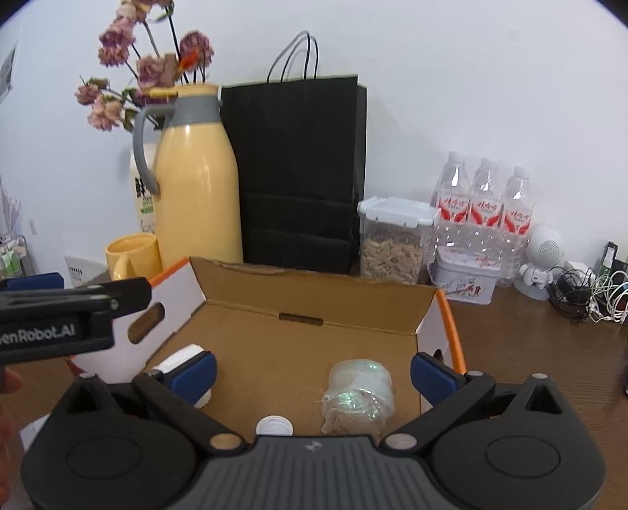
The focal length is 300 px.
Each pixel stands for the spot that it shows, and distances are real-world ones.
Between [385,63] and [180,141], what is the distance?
0.38 metres

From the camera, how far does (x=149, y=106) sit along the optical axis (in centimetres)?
32.0

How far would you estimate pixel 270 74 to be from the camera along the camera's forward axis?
525mm

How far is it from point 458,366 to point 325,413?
0.361ft

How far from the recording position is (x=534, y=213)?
0.47 metres

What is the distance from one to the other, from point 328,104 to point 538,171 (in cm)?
41.0

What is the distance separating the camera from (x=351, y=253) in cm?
49.7

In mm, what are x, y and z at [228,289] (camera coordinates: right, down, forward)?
(-115, 46, 392)

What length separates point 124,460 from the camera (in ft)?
0.13

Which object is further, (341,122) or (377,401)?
(341,122)

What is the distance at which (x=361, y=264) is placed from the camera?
49.0 cm

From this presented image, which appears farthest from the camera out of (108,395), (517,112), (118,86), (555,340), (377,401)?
(118,86)

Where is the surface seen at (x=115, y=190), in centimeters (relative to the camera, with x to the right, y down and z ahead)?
(-61.1, -21.4, 76.3)

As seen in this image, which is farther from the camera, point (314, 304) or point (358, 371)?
point (314, 304)

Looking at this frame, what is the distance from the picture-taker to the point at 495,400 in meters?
0.07

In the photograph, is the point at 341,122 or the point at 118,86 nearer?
the point at 341,122

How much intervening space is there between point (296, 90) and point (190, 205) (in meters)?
0.24

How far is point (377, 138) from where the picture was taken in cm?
52.1

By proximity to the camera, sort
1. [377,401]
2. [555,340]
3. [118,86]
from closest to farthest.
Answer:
1. [377,401]
2. [555,340]
3. [118,86]

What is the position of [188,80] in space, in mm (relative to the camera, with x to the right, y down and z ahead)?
(-213, -306, 417)

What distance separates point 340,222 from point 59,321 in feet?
1.39

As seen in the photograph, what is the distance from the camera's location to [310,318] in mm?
376

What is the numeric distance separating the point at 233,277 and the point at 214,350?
0.336 feet
